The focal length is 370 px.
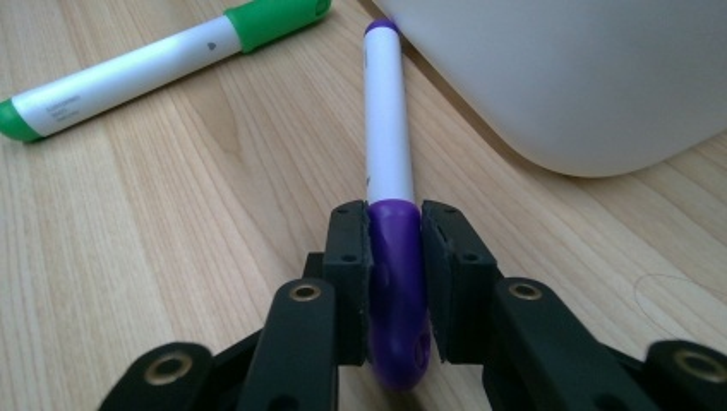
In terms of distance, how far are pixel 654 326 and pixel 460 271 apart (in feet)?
0.244

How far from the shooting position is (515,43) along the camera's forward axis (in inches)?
4.08

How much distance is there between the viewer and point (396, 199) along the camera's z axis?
0.306 feet

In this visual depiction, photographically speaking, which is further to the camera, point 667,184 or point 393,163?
point 667,184

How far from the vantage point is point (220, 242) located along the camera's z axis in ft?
0.381

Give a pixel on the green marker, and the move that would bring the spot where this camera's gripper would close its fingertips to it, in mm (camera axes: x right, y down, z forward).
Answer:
(155, 65), offset (-87, -60, 28)

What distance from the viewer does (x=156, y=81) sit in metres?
0.143

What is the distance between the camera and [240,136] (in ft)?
0.451

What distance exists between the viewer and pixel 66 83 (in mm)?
132

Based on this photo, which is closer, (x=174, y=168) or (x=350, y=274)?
(x=350, y=274)

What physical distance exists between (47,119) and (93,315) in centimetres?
7.5

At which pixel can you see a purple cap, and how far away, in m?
[395,256], 0.085 m

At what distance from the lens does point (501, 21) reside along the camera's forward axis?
0.340ft

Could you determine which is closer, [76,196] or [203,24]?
[76,196]

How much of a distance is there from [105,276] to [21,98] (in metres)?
0.073

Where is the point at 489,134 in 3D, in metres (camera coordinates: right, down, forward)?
(0.046, -0.026, 0.136)

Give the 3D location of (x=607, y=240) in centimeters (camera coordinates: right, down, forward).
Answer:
(7.6, 1.1, 11.5)

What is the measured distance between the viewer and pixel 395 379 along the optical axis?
0.077 meters

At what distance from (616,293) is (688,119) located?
51mm
